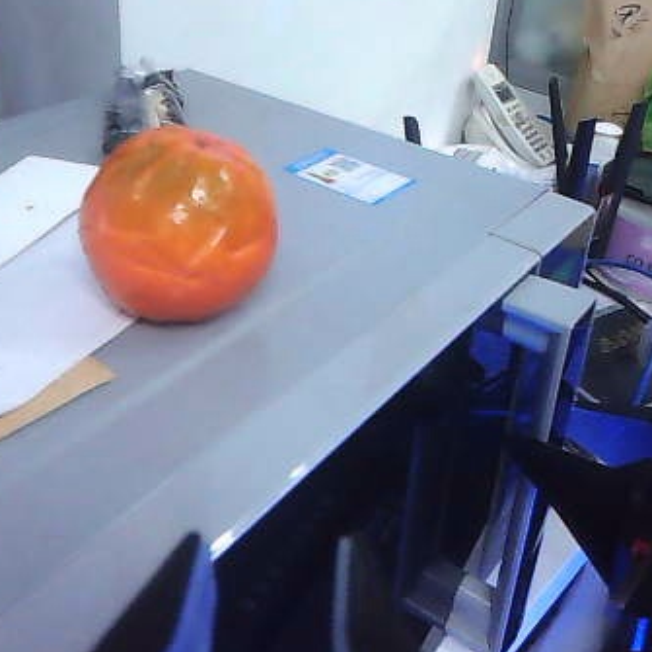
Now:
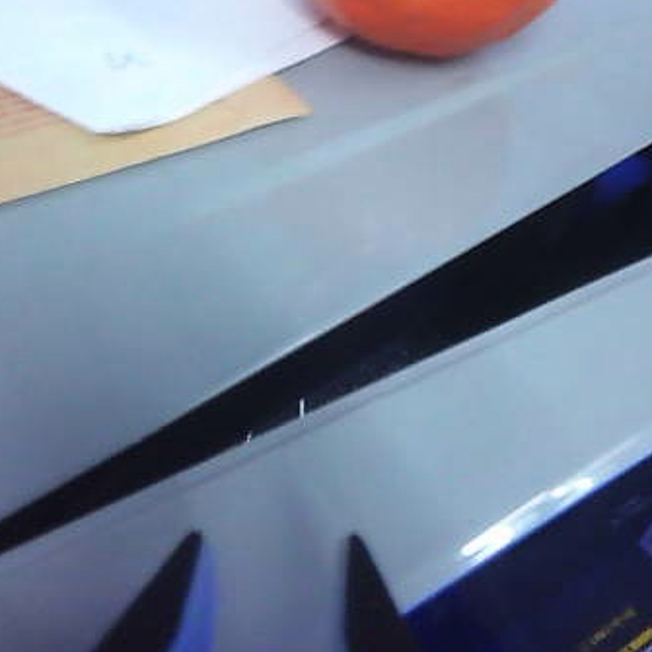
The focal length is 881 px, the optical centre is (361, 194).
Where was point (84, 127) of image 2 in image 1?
out of view
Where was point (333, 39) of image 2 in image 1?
[129, 322]
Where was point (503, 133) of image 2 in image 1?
[245, 363]
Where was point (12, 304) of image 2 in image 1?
out of view
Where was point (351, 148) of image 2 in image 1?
[145, 395]
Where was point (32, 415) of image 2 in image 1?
out of view
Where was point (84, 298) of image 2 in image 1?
out of view
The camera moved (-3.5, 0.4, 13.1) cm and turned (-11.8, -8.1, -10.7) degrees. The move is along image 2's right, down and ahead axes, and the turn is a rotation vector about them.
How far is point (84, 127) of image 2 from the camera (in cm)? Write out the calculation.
Match in image 1: out of view, so can't triangulate
Depth by eye ≈ 18.1 cm
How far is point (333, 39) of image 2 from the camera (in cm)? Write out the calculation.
Match in image 1: (129, 322)
Lens distortion: small
Without the rotation = (129, 322) rotated by (11.8, 8.1, 10.7) degrees = (256, 107)
Parallax in x = 256 − 333 = -77 px
Pixels from centre = 256 − 361 = -105 px
Depth = (focal length × move right − pixels from centre × move ahead) / parallax = (881 × (-3.5) − (-105) × 13.1) / (-77) = (-3083.5 − (-1375.5)) / (-77) = -1708 / (-77) = 22.2 cm
